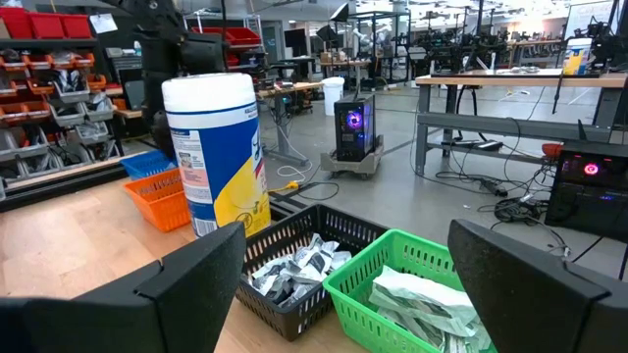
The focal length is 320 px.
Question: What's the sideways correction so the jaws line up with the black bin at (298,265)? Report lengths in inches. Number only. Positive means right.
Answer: -1.1

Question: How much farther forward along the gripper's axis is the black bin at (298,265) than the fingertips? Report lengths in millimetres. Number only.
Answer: 171

